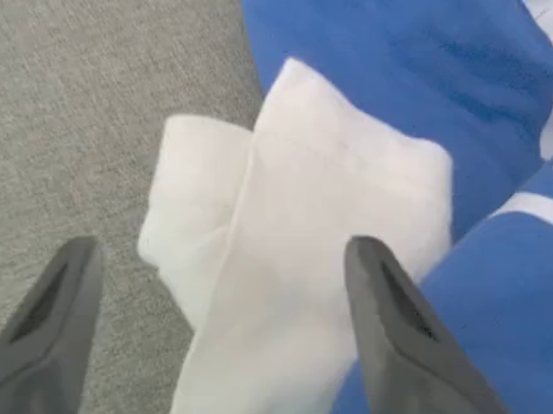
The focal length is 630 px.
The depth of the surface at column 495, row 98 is 7 inches.
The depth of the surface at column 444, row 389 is 3 inches.
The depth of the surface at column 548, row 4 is 7 inches.
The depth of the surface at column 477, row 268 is 5 inches.
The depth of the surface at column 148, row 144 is 7 inches.
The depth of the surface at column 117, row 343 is 6 inches.
